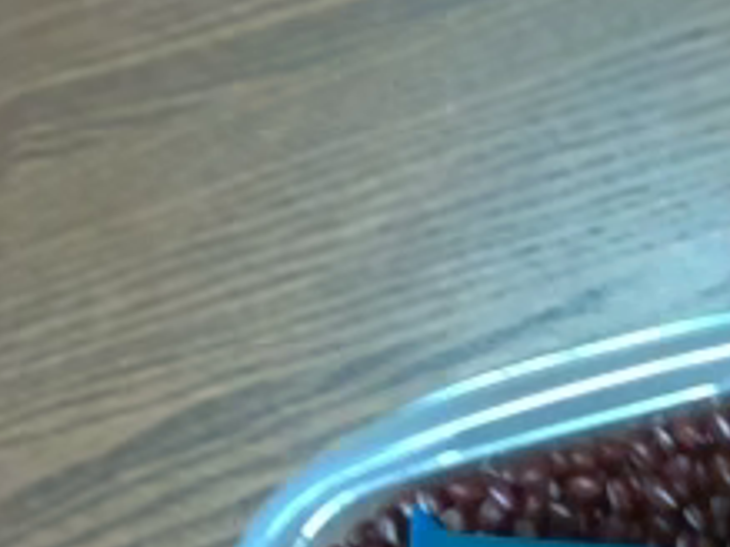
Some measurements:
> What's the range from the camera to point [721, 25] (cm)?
25.4 cm
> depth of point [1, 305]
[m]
0.312 m
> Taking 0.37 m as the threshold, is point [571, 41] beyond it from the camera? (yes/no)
no
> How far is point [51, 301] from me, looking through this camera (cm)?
30.7 cm
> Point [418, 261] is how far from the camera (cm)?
27.2 cm
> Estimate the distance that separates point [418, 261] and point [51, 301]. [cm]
10.7 cm
